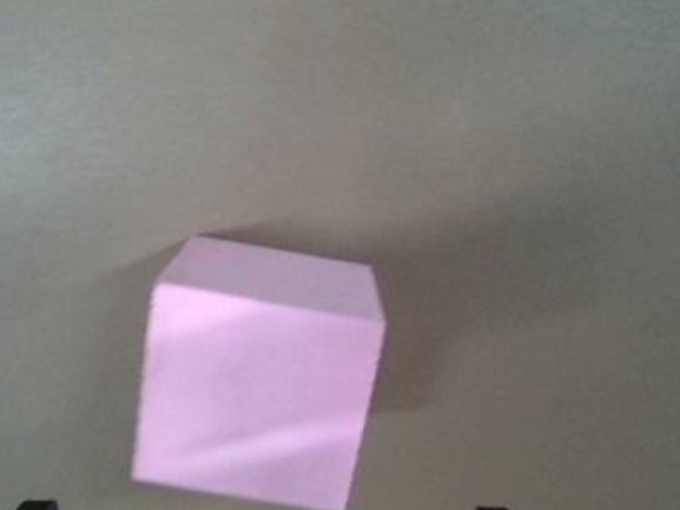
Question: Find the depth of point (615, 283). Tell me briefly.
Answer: About 0.247 meters from the camera.

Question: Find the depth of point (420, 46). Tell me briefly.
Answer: About 0.224 meters from the camera.

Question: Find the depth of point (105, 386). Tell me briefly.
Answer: About 0.249 meters from the camera.

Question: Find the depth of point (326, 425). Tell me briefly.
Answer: About 0.190 meters from the camera.

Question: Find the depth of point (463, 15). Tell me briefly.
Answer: About 0.223 meters from the camera.

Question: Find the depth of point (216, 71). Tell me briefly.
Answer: About 0.223 meters from the camera.

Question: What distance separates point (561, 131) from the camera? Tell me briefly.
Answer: Around 0.233 meters.

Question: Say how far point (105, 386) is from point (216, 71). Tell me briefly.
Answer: About 0.118 meters, straight-line.

